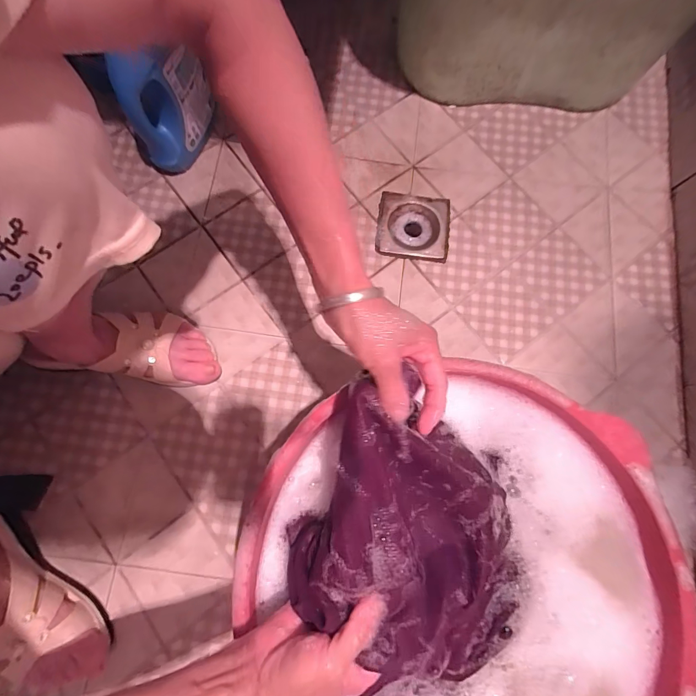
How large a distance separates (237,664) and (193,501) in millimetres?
222

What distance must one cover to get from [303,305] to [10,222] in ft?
1.199

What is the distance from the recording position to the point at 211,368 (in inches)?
18.35

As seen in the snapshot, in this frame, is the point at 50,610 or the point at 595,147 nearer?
the point at 50,610

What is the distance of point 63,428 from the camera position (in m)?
0.470

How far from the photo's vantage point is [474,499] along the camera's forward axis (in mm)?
308

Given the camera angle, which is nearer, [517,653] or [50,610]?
[517,653]

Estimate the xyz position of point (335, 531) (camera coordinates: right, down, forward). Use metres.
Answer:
(-0.010, 0.140, 0.283)

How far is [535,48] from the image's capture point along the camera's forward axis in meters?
0.495

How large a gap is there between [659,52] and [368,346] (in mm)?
612

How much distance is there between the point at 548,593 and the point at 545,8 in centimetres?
64.9

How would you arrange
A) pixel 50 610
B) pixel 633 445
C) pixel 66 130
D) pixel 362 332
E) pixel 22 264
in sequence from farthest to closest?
1. pixel 50 610
2. pixel 633 445
3. pixel 362 332
4. pixel 22 264
5. pixel 66 130

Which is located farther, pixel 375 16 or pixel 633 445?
pixel 375 16

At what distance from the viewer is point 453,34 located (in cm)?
47.4

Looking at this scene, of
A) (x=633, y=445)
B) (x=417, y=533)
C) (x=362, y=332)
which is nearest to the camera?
(x=362, y=332)

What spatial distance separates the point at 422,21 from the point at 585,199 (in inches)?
13.51

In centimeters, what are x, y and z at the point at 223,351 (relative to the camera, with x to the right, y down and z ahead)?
(-17.0, 0.4, 50.2)

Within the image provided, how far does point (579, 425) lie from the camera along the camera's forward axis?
36.1 centimetres

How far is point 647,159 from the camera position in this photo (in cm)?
56.1

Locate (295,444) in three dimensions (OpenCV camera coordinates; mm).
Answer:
(-49, 90, 348)

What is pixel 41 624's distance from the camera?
0.377 meters

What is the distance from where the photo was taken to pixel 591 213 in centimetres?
54.9

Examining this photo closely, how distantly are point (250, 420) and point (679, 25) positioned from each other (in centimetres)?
72.3
